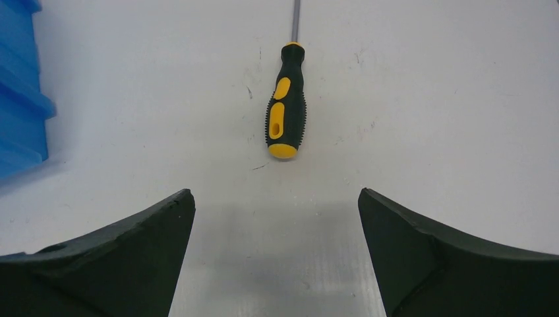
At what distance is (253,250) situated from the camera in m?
0.198

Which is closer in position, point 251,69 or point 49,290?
point 49,290

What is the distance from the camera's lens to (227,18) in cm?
27.7

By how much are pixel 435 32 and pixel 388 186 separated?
160 millimetres

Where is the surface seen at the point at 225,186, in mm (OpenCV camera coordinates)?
(-42, 20, 215)

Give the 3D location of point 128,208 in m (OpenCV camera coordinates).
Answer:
(-0.115, 0.036, 0.212)

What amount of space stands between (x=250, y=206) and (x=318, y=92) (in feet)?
0.367

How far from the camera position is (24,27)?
26.8 cm

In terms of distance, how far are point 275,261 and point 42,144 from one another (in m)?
0.210

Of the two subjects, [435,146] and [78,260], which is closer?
[78,260]

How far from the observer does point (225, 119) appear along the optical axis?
0.774ft

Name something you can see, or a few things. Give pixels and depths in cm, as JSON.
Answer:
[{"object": "screwdriver", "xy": [285, 105], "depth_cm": 20.4}]

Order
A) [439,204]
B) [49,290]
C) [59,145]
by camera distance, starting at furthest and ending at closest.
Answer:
[59,145]
[439,204]
[49,290]

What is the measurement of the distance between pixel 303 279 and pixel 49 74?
289 millimetres

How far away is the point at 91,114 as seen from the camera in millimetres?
243

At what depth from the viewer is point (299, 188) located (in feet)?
0.697

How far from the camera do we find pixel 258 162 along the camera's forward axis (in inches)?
8.71

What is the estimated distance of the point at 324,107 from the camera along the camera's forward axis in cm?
23.6
